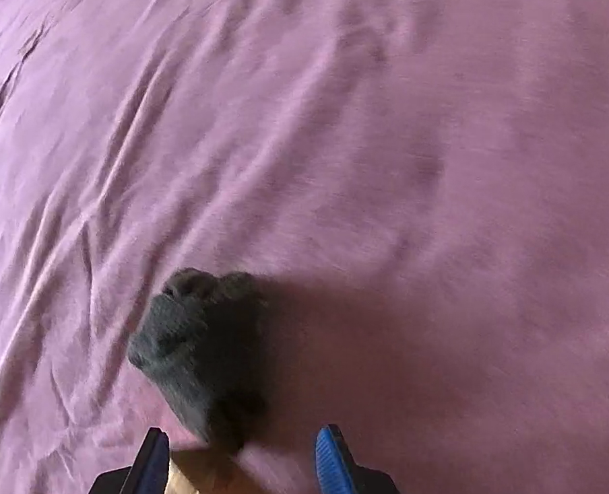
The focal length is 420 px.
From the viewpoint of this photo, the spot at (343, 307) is 165 mm away.
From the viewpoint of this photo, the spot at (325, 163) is 186 mm away.
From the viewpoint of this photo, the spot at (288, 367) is 166 mm away.
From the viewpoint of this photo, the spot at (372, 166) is 177 mm away.
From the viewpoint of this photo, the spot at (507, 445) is 125 mm away.
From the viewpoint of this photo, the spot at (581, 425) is 116 mm away.
